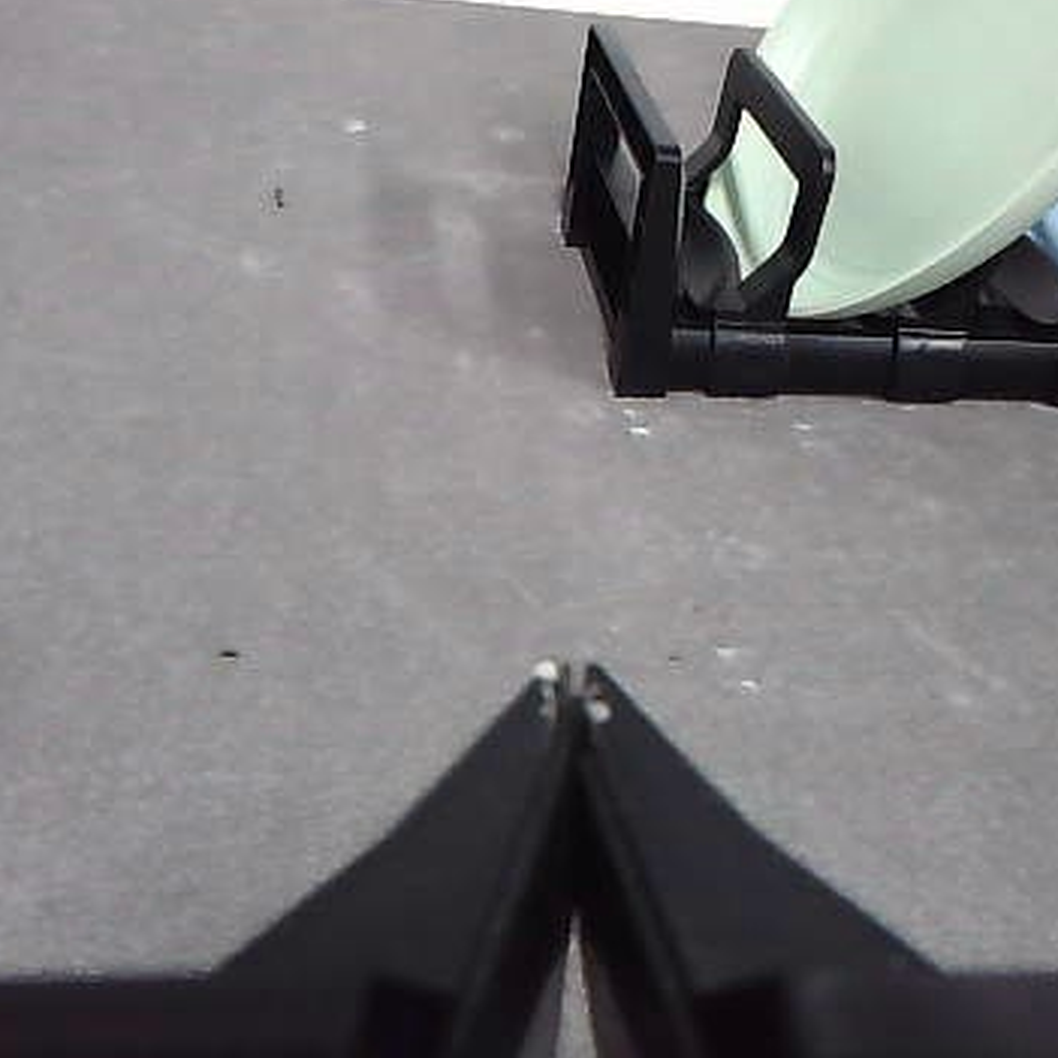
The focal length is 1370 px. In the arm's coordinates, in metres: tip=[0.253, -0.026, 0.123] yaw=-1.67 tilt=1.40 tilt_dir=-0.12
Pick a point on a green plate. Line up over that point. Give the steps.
Green plate: pixel (993, 31)
Where the gripper would land: below the picture
Error right in the picture: about 0.141 m
Error up in the picture: about 0.360 m
Picture right, in the arm's axes = (cos(yaw), sin(yaw)) = (cos(-1.67), sin(-1.67)) = (-0.099, -0.995)
Picture up, in the arm's axes = (-sin(yaw), cos(yaw)) = (0.995, -0.099)
Move = error right * picture right + error up * picture up = 0.141 * (-0.099, -0.995) + 0.360 * (0.995, -0.099) = (0.344, -0.176) m
Goal = tip + move = (0.253, -0.026) + (0.344, -0.176) = (0.597, -0.202) m
Length of the move = sqrt(0.344^2 + (-0.176)^2) = 0.386 m
Lined up before moving (within 0.02 m)? 0.386 >= 0.02, so no
